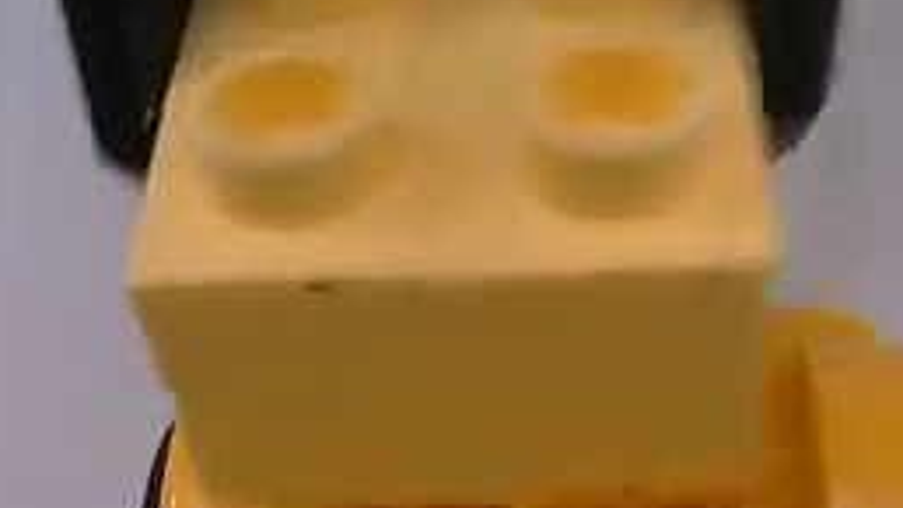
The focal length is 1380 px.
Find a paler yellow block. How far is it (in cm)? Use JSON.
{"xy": [456, 239], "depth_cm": 6.8}
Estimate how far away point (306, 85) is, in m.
0.07
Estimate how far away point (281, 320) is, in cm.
6.9
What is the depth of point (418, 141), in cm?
7.2
